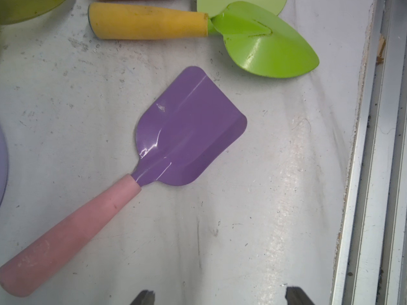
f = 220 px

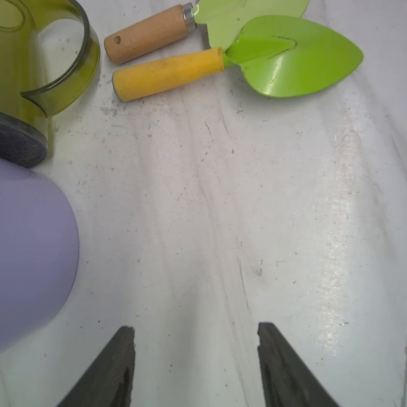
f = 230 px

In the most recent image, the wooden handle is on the left.
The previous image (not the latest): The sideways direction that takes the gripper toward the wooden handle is left.
